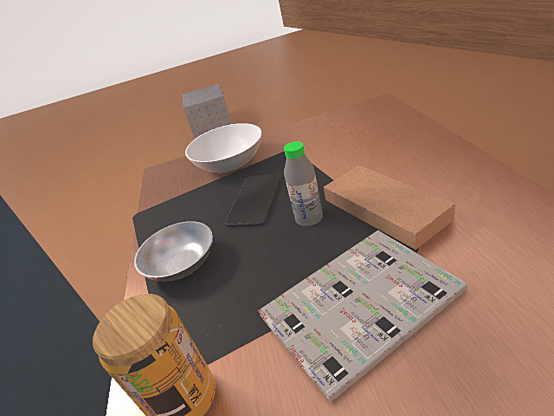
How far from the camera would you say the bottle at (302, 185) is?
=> The depth at the bottle at (302, 185) is 587 mm.
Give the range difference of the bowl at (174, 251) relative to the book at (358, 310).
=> The depth gap between the book at (358, 310) and the farther bowl at (174, 251) is 187 mm.
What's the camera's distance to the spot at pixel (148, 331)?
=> The spot at pixel (148, 331) lies at roughly 341 mm from the camera.
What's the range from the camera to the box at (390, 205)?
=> Relative to the camera, the box at (390, 205) sits at a depth of 580 mm.
